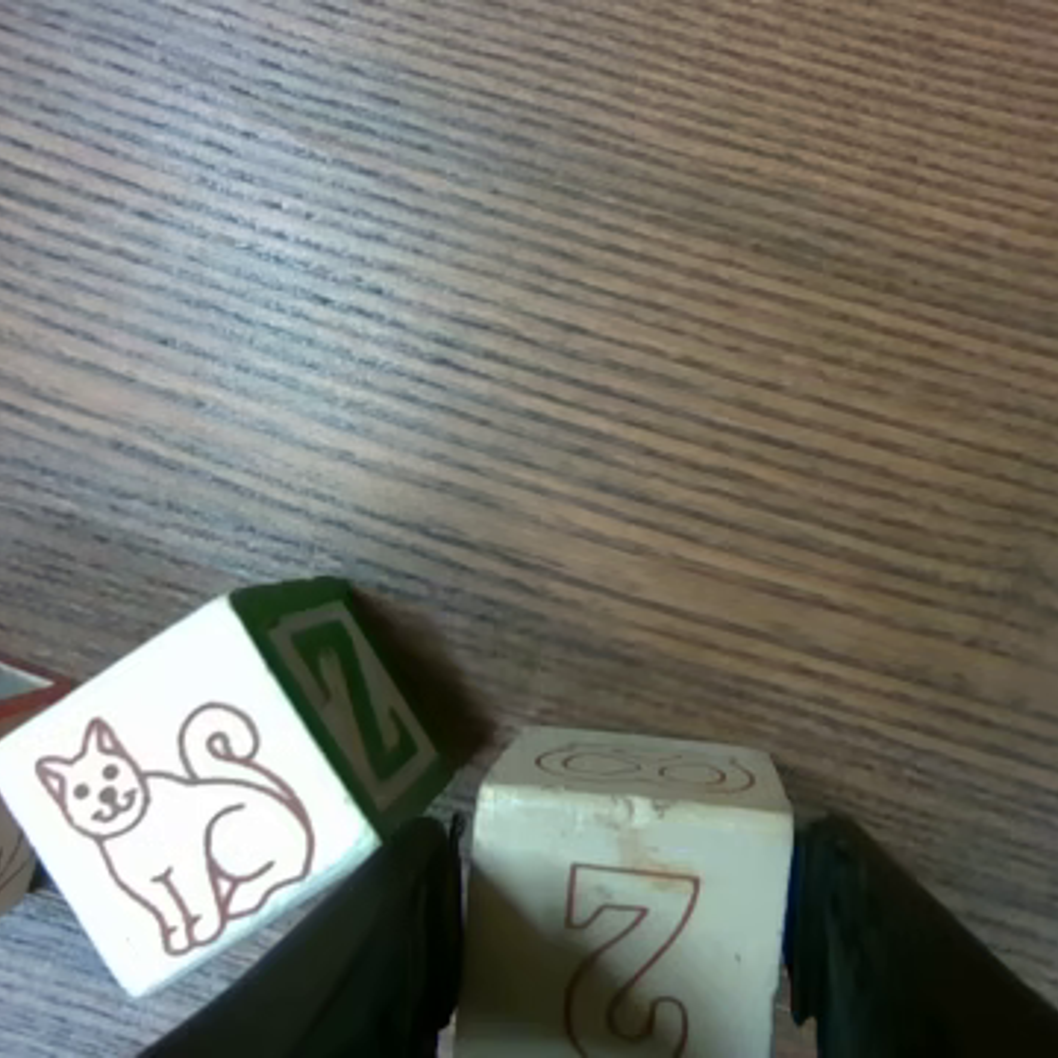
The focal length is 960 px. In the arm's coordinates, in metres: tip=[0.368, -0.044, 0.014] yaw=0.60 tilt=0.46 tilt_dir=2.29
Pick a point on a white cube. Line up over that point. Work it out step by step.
White cube: at (630, 833)
Going straight down, the gripper lands at: (627, 869)
Gap right in the picture ~ 0.001 m
Gap up in the picture ~ 0.007 m
Picture right, in the arm's axes = (cos(yaw), sin(yaw)) = (cos(0.60), sin(0.60)) = (0.825, 0.565)
Picture up, in the arm's axes = (-sin(yaw), cos(yaw)) = (-0.565, 0.825)
Move = gap right * picture right + gap up * picture up = 0.001 * (0.825, 0.565) + 0.007 * (-0.565, 0.825) = (-0.003, 0.006) m
Target = tip + move = (0.368, -0.044) + (-0.003, 0.006) = (0.365, -0.038) m
Distance to move = sqrt((-0.003)**2 + 0.006**2) = 0.007 m
Lined up to begin with (within 0.02 m)? 0.007 < 0.02, so yes
